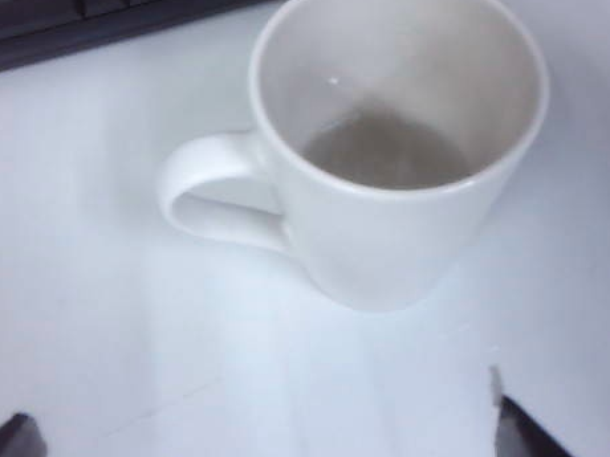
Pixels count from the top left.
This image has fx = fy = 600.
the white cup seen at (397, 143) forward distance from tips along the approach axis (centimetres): 17.0
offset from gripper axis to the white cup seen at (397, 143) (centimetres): right 4.0, down 3.1
